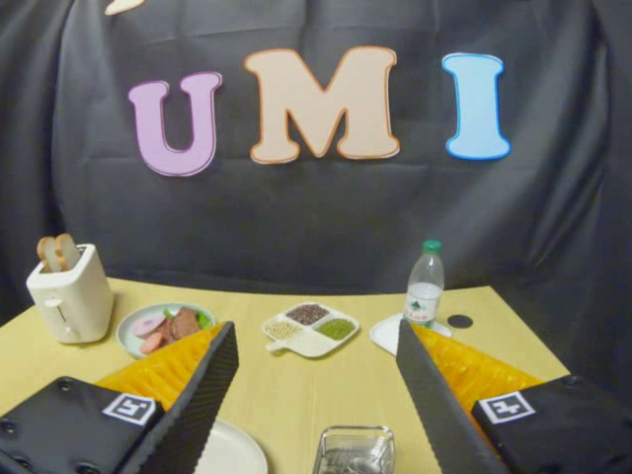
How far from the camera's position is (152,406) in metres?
0.07

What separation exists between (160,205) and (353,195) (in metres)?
0.54

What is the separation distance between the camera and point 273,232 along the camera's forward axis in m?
0.85

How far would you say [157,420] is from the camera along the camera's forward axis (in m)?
0.07

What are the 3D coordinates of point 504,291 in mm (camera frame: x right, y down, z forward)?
(537, 194, 811)

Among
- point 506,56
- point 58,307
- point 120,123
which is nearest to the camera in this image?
point 58,307

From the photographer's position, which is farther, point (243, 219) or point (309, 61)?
point (243, 219)

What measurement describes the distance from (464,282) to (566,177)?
44.2 centimetres

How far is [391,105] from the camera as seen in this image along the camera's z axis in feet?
2.33

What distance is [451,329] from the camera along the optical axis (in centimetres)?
61.5

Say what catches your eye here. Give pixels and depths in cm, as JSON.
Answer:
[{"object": "toaster", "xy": [69, 295], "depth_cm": 48.3}, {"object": "bottle", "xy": [425, 288], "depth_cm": 53.2}, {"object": "food plate", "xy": [160, 326], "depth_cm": 60.5}]

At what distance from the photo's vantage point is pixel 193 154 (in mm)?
796

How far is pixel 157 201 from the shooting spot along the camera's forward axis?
2.789ft

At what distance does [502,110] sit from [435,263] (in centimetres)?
51.8

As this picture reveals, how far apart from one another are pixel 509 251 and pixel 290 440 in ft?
2.44

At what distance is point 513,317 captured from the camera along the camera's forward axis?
2.008 feet

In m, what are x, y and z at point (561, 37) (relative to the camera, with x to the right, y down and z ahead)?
(0.697, -0.623, 0.529)

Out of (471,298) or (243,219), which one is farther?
(243,219)
